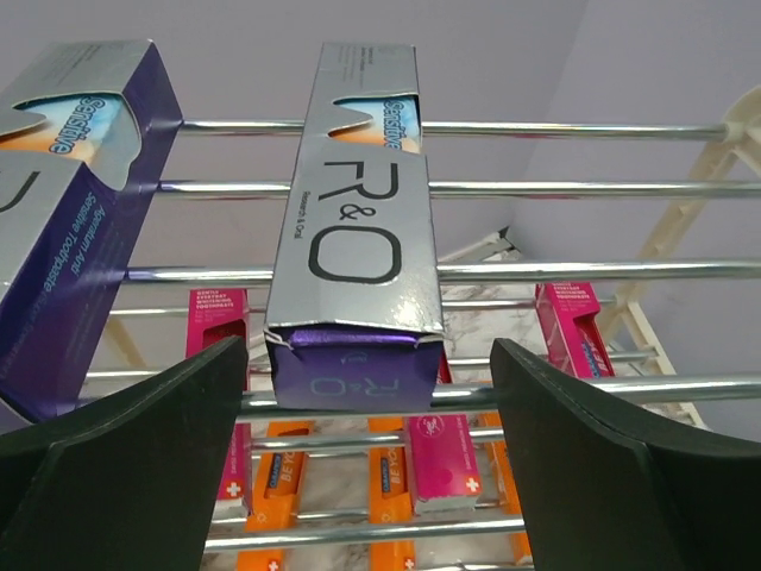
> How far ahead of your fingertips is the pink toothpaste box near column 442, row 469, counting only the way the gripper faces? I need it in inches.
About 0.4 in along the axis.
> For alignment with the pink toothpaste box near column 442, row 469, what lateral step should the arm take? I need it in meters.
Something like 0.040 m to the right.
